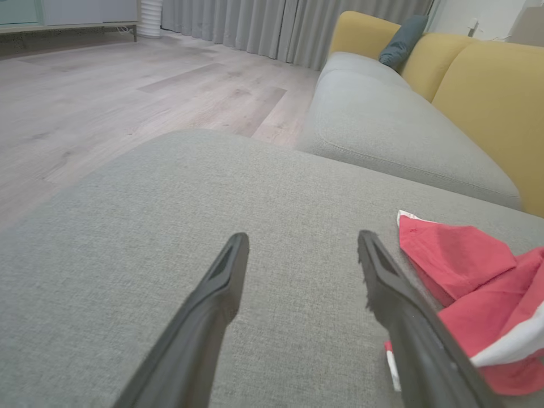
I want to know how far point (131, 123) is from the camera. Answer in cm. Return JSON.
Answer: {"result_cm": 128.5}
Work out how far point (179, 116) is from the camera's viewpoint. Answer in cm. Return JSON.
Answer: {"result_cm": 144.4}
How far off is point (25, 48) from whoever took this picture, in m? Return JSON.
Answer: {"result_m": 1.920}
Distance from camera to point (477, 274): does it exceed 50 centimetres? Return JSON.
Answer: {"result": false}
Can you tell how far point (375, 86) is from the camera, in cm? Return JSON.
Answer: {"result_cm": 115.9}
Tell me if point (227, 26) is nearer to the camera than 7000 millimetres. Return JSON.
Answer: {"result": true}
